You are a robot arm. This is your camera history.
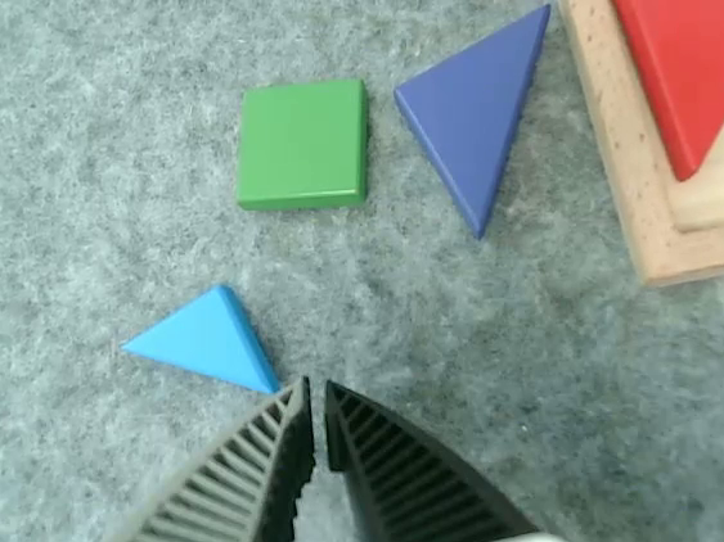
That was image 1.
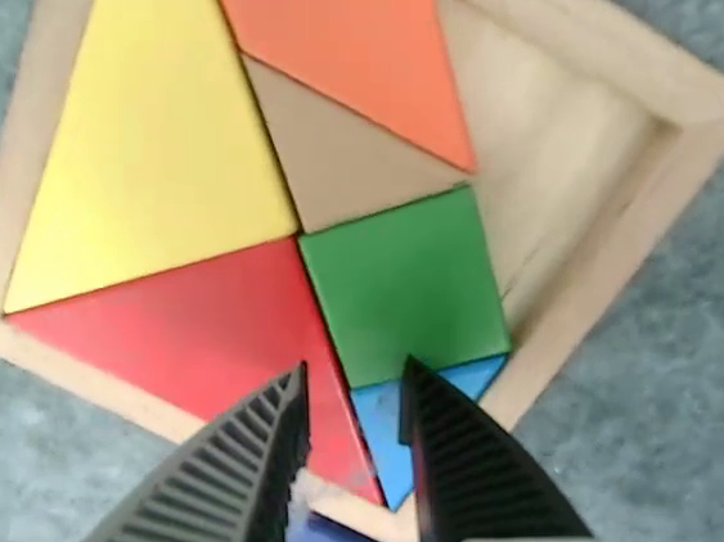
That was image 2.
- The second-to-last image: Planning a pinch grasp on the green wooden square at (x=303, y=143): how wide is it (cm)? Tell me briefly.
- Somewhere near 3.7 cm.
